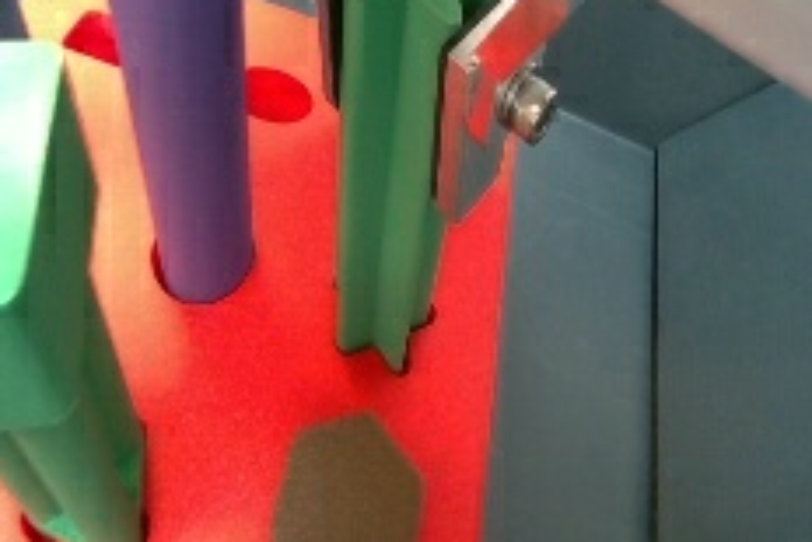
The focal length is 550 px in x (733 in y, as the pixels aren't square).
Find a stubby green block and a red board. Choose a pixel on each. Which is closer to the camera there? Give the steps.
Stubby green block: pixel (33, 375), depth ≈ 7.4 cm
Red board: pixel (222, 389), depth ≈ 17.0 cm
Compare the depths: 7.4 < 17.0
Answer: stubby green block
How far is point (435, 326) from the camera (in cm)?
19.5
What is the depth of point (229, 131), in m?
0.150
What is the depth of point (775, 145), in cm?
27.7
